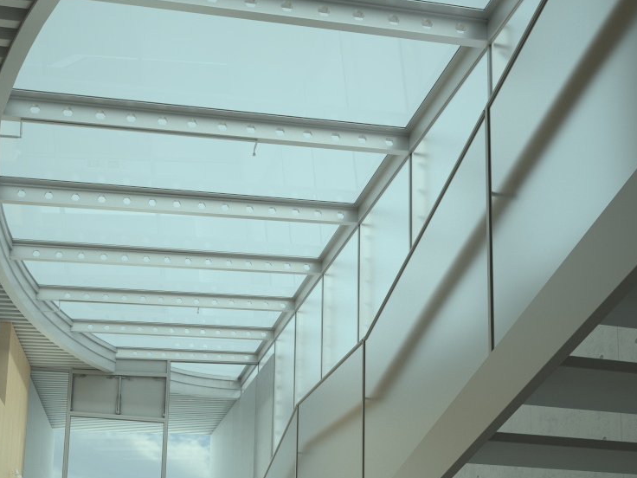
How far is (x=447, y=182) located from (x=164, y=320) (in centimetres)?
1125

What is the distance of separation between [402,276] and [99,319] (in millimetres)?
10989

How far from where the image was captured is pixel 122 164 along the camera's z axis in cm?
896

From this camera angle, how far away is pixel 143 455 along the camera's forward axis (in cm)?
1461

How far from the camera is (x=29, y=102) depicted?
773cm

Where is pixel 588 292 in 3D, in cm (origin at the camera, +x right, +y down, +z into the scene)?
(77, 15, 222)

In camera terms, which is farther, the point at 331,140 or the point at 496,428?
the point at 331,140

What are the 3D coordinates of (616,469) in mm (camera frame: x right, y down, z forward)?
(1404, 1040, 3360)

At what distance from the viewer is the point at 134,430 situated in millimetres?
14786

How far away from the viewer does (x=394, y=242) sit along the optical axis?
8756 millimetres

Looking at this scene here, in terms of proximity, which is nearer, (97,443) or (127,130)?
(127,130)

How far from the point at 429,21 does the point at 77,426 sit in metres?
10.8

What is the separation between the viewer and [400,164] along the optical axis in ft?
29.3

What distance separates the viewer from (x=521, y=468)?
5.17 m

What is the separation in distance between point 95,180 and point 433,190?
3.99m

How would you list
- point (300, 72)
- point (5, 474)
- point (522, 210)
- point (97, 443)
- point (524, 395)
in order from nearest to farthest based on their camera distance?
point (524, 395) < point (522, 210) < point (300, 72) < point (5, 474) < point (97, 443)

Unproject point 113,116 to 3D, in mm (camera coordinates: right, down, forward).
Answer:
(-2015, -1139, 7919)

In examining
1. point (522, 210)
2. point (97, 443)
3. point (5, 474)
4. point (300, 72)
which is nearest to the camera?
point (522, 210)

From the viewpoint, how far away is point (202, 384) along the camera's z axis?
51.3 feet

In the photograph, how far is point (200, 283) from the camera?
12.4 m

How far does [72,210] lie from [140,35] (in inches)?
136

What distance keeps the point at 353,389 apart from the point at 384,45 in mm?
4079

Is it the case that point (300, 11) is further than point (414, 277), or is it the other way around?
point (300, 11)
